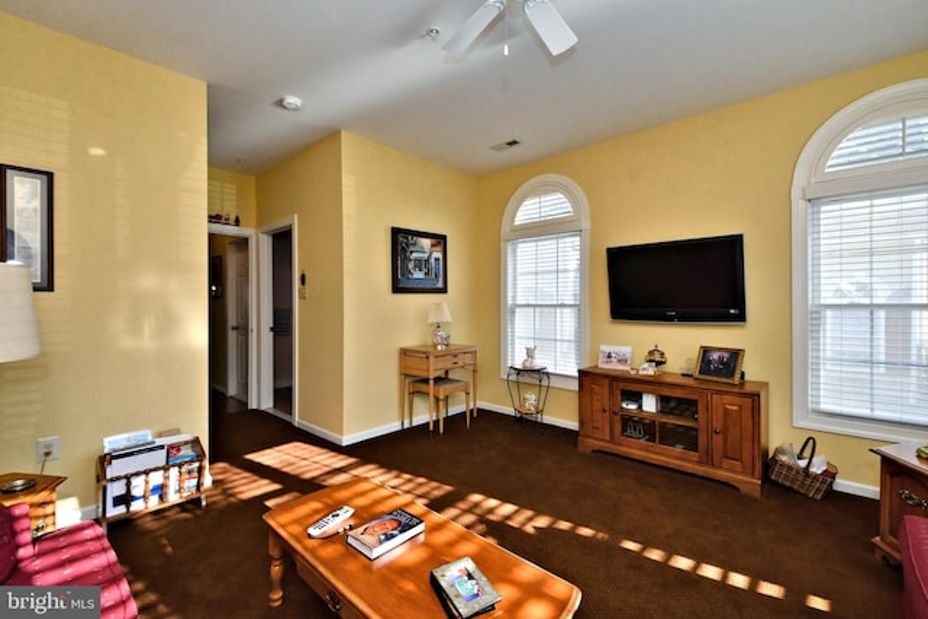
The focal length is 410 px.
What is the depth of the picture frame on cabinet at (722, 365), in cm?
306.4
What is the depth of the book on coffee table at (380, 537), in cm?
151.0
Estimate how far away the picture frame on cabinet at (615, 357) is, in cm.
364.8
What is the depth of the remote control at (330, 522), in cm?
162.4
